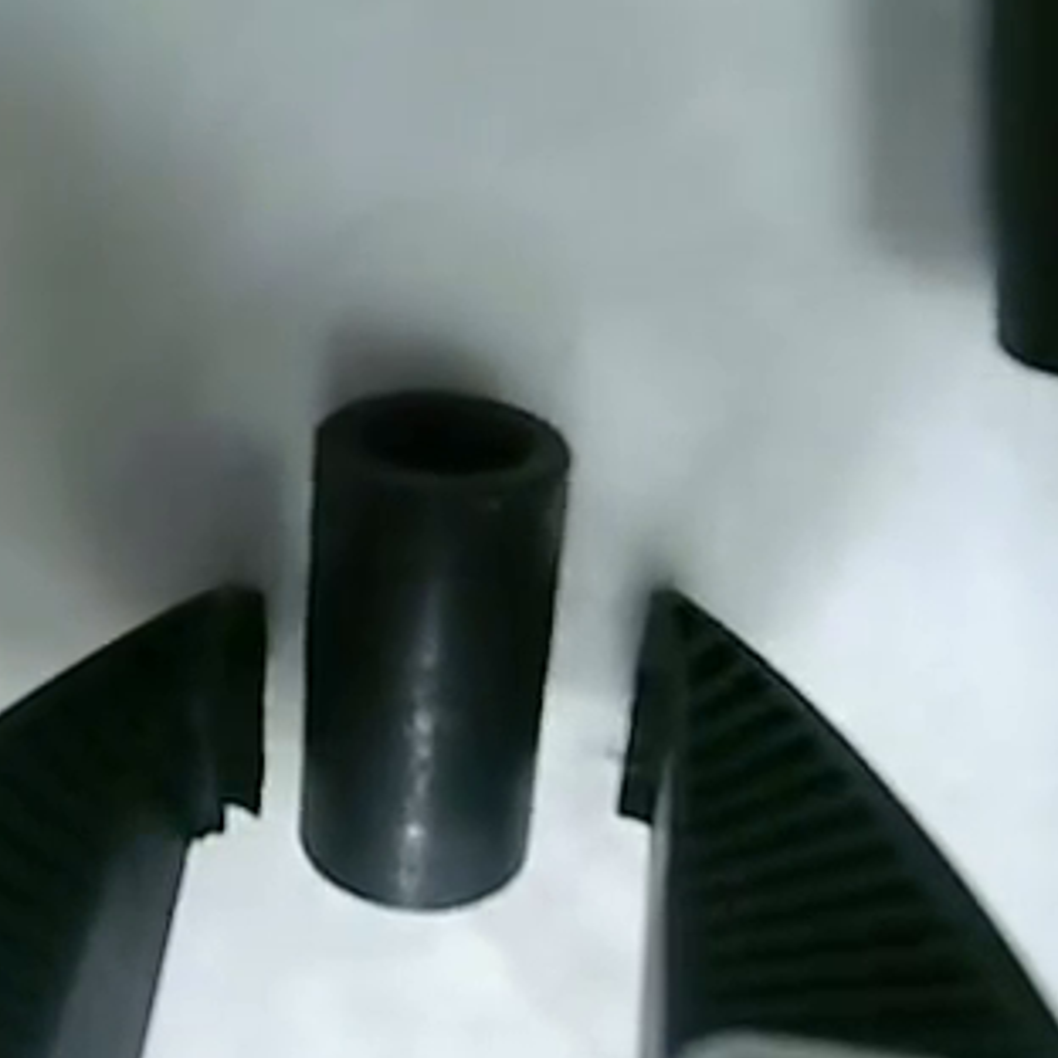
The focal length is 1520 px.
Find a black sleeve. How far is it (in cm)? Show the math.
Location: (428, 649)
Opposite edges: (418, 911), (445, 393)
Apparent span = √((445 - 418)² + (911 - 393)²) = 519 px
True span ≈ 4.6 cm
Distance = focal length × true span / apparent span = 1520 × 4.6 / 519 = 13.5 cm
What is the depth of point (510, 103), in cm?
13.1
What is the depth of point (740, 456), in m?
0.143
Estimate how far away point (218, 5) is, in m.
0.128
